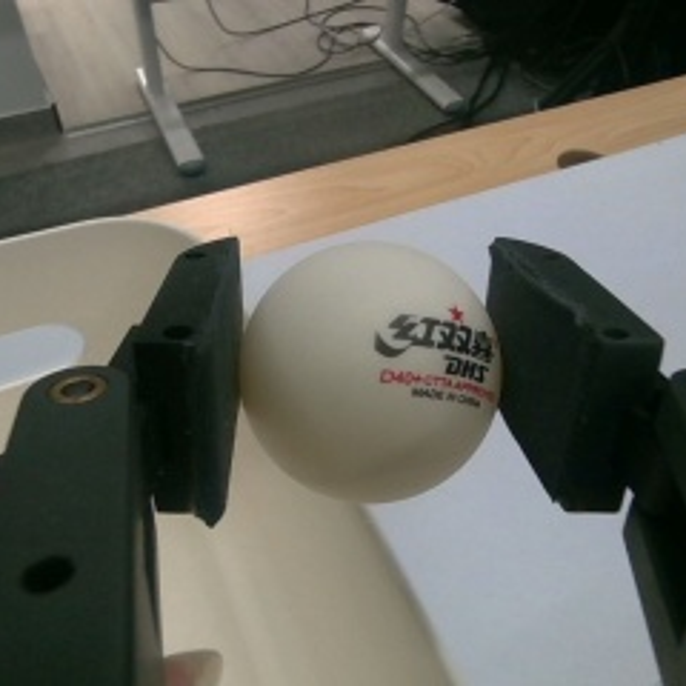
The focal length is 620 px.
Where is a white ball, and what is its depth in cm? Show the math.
Position in the image: (370, 344)
Opposite edges: (370, 244), (370, 501)
Size in pixels = 501 - 244 = 257 px
Real size ≈ 4.3 cm
Distance = focal length * real size / size in pixels = 620 * 4.3 / 257 = 10.4 cm
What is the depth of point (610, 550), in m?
0.284
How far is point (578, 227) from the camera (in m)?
0.435
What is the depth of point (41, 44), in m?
1.982
